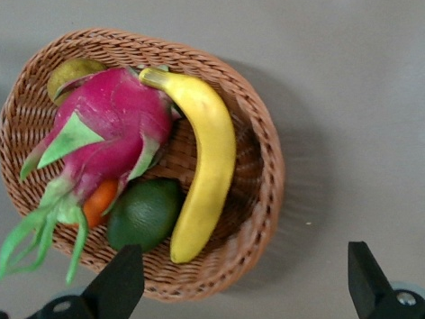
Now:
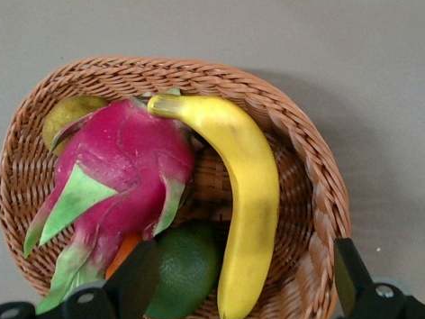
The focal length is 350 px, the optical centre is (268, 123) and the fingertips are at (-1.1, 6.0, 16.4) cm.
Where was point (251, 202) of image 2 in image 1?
[210, 166]
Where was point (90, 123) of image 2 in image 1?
[90, 81]
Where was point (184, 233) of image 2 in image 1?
[152, 184]
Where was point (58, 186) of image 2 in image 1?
[57, 128]
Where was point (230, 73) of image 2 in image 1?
[210, 60]
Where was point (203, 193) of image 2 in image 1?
[174, 156]
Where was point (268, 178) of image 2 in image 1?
[227, 150]
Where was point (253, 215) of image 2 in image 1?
[210, 177]
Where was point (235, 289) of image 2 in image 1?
[186, 234]
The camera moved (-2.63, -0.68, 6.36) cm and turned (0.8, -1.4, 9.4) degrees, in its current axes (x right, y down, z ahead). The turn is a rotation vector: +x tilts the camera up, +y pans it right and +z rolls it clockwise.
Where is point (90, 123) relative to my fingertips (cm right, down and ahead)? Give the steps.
Match in image 1: (90, 81)
Lens distortion: small
With the camera's turn undone = (90, 81) rotated by (-0.8, 1.4, -9.4) degrees = (97, 115)
Parallax in y = 115 - 123 = -8 px, too small to triangulate
Estimated depth ≈ 26.6 cm
Right of the camera ≈ -13.7 cm
Down from the camera ≈ 0.0 cm
Offset = (right, down, depth) - fingertips = (-13.7, 0.0, 26.6) - (-1.1, 6.0, 16.4) = (-12.6, -6.0, 10.2) cm
Would the fingertips close on that exact spot? no
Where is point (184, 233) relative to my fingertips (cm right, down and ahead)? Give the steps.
Match in image 1: (152, 184)
Lens distortion: small
With the camera's turn undone = (152, 184) rotated by (-0.8, 1.4, -9.4) degrees = (173, 206)
Parallax in y = 206 - 233 = -27 px
Pixels from centre = 206 - 123 = 83 px
Depth = (focal length × move down - pixels from centre × move ahead) / parallax = (350 × (-0.68) - 83 × 6.36) / (-27) = (-238 - 527.88) / (-27) = -765.88 / (-27) = 28.4 cm
Right of the camera = (x - centre x) × depth / focal length = (184 - 268) × 28.4 / 350 = -6.8 cm
Down from the camera = (y - centre y) × depth / focal length = (233 - 123) × 28.4 / 350 = 8.9 cm
Offset = (right, down, depth) - fingertips = (-6.8, 8.9, 28.4) - (-1.1, 6.0, 16.4) = (-5.7, 2.9, 12.0) cm
Would the fingertips close on that exact spot? no
